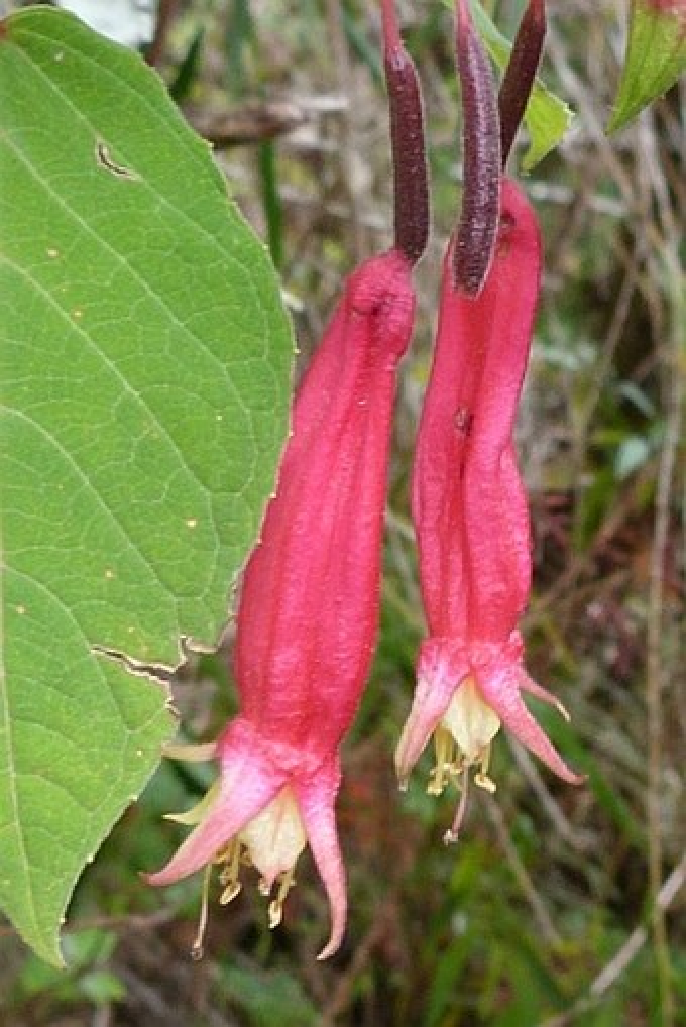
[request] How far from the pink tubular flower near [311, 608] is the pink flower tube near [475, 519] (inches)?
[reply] 0.6
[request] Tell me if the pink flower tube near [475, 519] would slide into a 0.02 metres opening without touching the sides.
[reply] Yes.
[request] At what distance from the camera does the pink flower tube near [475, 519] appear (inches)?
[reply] 8.3
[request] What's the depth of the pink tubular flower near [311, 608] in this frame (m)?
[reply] 0.205
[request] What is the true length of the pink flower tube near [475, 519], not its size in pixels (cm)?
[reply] 5.5
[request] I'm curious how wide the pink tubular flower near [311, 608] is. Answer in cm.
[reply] 1.1
